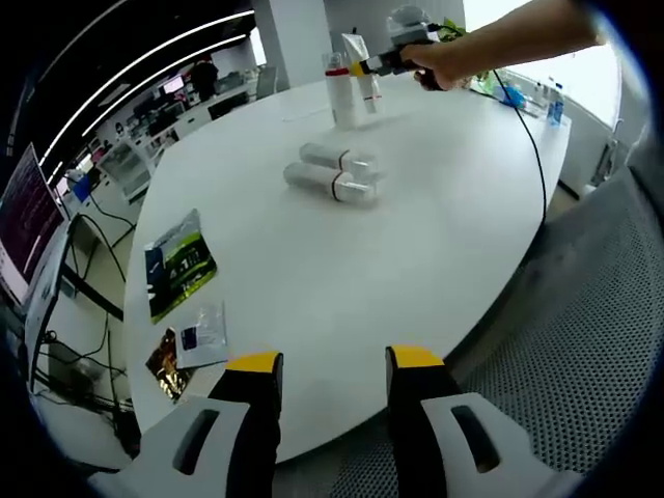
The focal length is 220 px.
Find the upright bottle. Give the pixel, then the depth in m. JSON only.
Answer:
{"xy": [335, 91], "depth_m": 0.332}

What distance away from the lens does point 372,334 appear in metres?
0.156

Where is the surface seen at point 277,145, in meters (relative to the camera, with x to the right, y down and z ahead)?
(-0.117, -0.207, 0.398)

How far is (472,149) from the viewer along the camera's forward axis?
305mm

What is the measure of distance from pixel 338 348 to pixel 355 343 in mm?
13

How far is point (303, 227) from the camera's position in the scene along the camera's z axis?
237mm

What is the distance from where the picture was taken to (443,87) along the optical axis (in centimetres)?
24.8

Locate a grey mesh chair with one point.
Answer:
(581, 342)

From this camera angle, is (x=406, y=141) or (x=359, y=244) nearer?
(x=359, y=244)

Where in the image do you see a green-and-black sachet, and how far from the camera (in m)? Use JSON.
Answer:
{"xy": [176, 265], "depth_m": 0.229}

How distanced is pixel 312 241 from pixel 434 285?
4.91 inches

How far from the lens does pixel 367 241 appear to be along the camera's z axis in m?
0.213

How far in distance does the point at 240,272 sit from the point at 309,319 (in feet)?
0.306

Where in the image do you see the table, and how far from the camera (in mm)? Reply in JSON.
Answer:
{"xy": [415, 249], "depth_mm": 198}

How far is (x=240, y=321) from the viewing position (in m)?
0.177

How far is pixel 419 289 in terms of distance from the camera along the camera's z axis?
0.566ft

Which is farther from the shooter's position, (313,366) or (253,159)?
(253,159)

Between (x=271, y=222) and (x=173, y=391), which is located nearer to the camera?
(x=173, y=391)

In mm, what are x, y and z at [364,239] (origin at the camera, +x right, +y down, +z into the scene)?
(28, -10, 215)

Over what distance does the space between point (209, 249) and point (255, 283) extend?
0.307 feet

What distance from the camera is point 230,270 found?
21.6 cm
